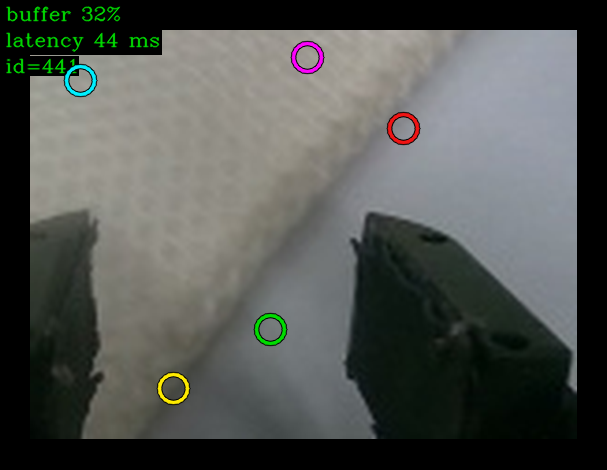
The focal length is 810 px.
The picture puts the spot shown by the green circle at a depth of 14 centimetres.
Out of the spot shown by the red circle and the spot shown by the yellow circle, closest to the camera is the spot shown by the yellow circle.
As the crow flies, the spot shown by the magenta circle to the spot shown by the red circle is 2 centimetres.
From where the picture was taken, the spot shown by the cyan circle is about 14 centimetres away.
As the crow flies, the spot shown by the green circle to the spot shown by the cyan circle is 5 centimetres.
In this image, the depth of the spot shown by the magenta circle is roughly 15 centimetres.
